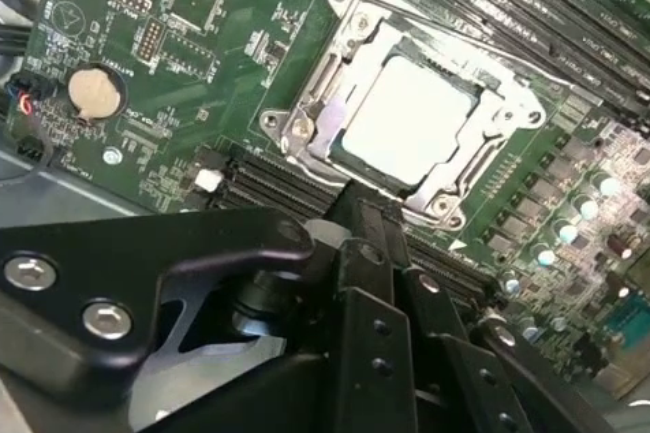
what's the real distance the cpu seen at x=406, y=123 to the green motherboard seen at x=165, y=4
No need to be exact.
about 10 cm
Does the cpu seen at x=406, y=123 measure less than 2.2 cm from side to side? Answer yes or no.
no
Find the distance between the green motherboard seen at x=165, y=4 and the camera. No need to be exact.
about 20 cm
